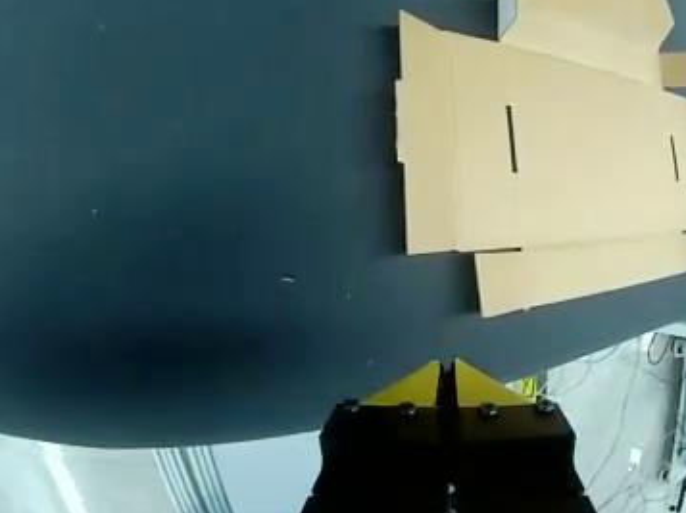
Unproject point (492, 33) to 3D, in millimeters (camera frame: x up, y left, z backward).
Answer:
(150, -94, -228)

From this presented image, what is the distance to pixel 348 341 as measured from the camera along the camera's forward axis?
21.4 centimetres

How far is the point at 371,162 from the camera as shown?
0.701 ft

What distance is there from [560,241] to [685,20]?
361mm

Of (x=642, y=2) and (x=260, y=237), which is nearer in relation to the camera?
(x=260, y=237)

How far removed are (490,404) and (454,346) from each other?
15.1 cm

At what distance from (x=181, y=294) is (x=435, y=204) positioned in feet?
0.466

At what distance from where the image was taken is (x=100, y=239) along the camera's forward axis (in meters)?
0.185

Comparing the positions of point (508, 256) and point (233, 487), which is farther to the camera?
point (233, 487)

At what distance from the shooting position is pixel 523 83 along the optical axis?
0.232 m

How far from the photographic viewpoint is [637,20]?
25.6cm

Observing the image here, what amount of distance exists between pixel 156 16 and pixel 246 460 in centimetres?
91.8

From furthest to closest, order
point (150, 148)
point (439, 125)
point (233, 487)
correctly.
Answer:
point (233, 487) > point (439, 125) > point (150, 148)

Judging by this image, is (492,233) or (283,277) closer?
(283,277)

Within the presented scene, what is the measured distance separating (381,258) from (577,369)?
121.1cm

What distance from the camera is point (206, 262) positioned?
0.648 ft

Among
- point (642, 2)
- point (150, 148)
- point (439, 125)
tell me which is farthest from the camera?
point (642, 2)

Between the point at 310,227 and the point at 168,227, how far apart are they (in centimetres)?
7.5

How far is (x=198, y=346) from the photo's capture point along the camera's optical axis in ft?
0.648

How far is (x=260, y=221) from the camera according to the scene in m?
0.203

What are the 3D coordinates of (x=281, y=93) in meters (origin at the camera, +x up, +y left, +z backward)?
(0.085, 0.036, -0.203)

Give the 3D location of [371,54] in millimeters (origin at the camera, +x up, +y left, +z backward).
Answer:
(115, -12, -212)

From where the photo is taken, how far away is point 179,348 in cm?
19.5
